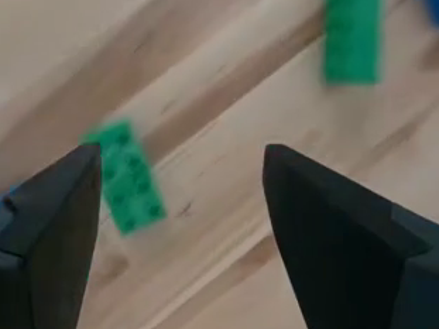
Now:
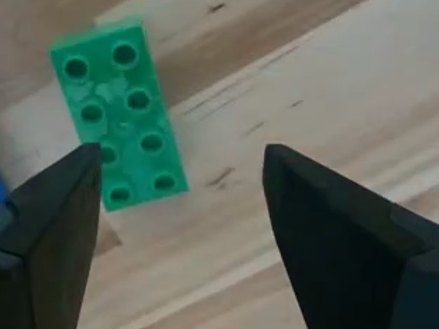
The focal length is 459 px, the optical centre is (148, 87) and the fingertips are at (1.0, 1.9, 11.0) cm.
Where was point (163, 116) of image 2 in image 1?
[148, 171]
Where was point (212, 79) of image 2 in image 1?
[172, 148]
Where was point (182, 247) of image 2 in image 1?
[168, 262]
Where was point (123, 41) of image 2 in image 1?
[122, 131]
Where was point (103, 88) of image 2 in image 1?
[114, 159]
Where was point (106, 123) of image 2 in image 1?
[117, 179]
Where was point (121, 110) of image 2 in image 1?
[124, 171]
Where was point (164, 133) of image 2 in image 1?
[150, 180]
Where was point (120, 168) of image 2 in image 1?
[127, 206]
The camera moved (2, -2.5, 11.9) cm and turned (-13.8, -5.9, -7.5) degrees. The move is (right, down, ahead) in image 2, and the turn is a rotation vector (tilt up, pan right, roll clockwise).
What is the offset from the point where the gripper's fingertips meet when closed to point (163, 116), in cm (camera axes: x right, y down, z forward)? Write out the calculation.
Same point in image 1: (148, 171)
Lens distortion: small
Corrected for the turn = (148, 171) rotated by (13.8, 5.9, 7.5) degrees = (192, 62)
Parallax in y = 62 - 116 = -54 px
Pixels from centre = 62 - 87 = -25 px
Depth = (focal length * move down - pixels from centre * move ahead) / parallax = (459 * (-2.5) - (-25) * 11.9) / (-54) = (-1147.5 - (-297.5)) / (-54) = -850 / (-54) = 15.7 cm
Right of the camera = (x - centre x) * depth / focal length = (163 - 148) * 15.7 / 459 = 0.5 cm
Down from the camera = (y - centre y) * depth / focal length = (116 - 87) * 15.7 / 459 = 1.0 cm
From the fingertips = (right, down, depth) - fingertips = (0.5, 1.0, 15.7) - (1.0, 1.9, 11.0) = (-0.5, -0.9, 4.7) cm
Between the fingers? no
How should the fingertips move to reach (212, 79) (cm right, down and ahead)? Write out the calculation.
Same point in image 1: (172, 148)
Lens distortion: small, but there's too little parallax to triangulate reliably
Estimated depth ≈ 16.8 cm
Right of the camera = (x - centre x) * depth / focal length = (212 - 148) * 16.8 / 459 = 2.3 cm
Down from the camera = (y - centre y) * depth / focal length = (79 - 87) * 16.8 / 459 = -0.3 cm
From the fingertips = (right, down, depth) - fingertips = (2.3, -0.3, 16.8) - (1.0, 1.9, 11.0) = (1.3, -2.2, 5.8) cm
Between the fingers? no
